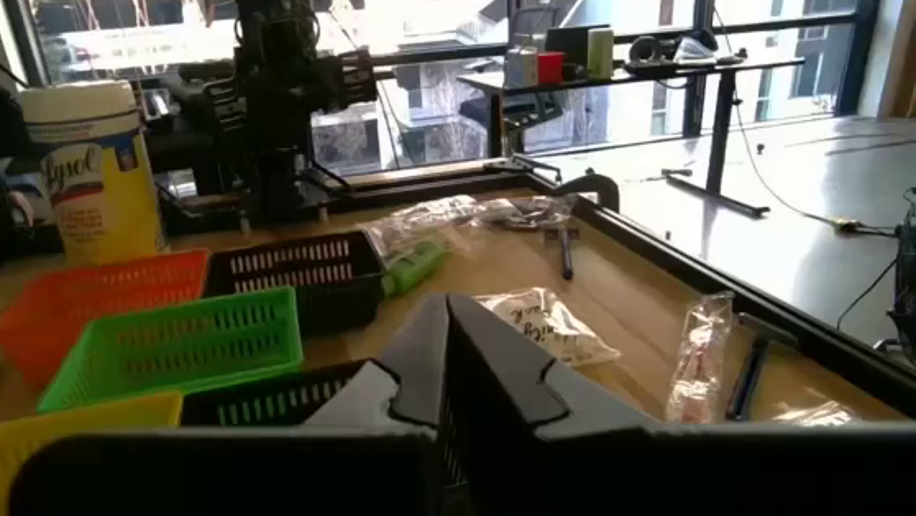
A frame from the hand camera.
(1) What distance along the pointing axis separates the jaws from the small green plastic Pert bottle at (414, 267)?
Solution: 0.379 m
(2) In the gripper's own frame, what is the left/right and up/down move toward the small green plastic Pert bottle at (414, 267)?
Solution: 0.001 m to the right and 0.171 m down
